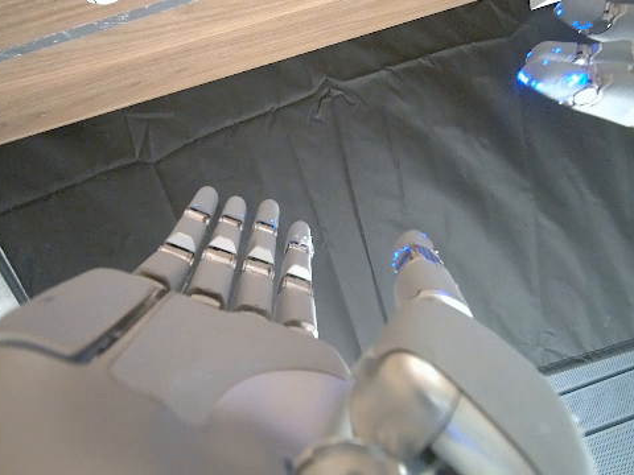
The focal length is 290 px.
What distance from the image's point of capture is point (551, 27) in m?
0.683

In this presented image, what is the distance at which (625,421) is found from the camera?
50.90 inches

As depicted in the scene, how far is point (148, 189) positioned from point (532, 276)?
91.6cm

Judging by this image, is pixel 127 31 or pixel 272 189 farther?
pixel 272 189

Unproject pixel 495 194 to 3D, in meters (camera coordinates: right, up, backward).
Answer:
(0.399, 0.088, -0.725)

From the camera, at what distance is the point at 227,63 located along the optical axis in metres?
0.520

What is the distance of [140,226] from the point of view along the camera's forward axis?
0.598 m

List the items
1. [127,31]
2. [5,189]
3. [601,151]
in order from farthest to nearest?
[601,151], [5,189], [127,31]

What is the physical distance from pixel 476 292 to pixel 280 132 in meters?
0.585

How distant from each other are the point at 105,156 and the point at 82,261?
221 millimetres

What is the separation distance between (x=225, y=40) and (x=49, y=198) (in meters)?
0.481

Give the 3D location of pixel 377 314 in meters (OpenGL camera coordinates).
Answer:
(0.142, -0.176, -0.735)

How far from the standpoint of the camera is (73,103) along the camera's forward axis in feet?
1.482

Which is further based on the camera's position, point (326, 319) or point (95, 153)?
point (326, 319)

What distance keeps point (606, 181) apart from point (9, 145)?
1296mm

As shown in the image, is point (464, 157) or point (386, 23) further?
point (464, 157)

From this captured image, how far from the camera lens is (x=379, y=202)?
2.240 ft

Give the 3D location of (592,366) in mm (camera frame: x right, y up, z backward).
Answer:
(706, -312, -848)

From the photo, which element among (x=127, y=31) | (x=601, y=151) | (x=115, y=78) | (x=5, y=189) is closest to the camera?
(x=127, y=31)

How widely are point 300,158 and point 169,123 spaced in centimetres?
27.7

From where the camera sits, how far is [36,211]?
55.4 centimetres

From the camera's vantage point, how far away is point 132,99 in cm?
52.1

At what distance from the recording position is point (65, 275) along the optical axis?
585mm
